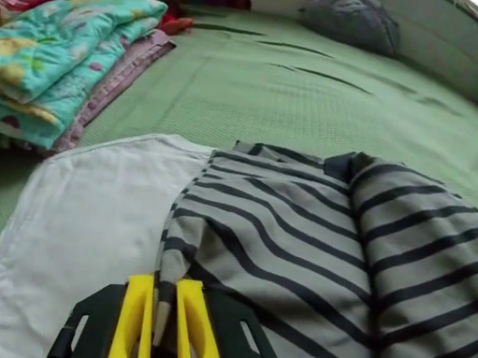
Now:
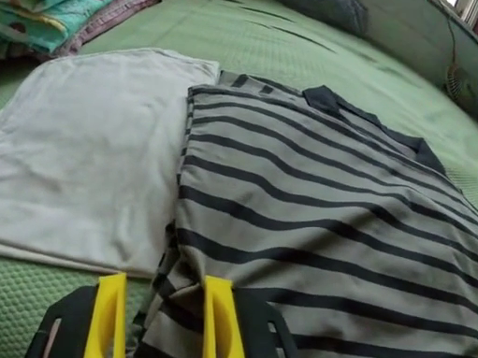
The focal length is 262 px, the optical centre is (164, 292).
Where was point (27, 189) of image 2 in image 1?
[27, 345]
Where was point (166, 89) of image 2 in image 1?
[161, 212]
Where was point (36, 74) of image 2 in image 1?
[34, 181]
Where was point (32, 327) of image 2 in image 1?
out of view
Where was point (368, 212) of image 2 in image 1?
moved
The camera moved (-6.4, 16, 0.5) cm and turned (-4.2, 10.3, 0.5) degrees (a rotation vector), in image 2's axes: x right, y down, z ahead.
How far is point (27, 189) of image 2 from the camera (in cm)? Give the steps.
In image 1: (27, 345)
Lens distortion: too large to triangulate
Estimated depth: about 25.3 cm
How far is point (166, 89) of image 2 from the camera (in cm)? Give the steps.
In image 1: (161, 212)
Lens distortion: too large to triangulate
Estimated depth: about 30.1 cm
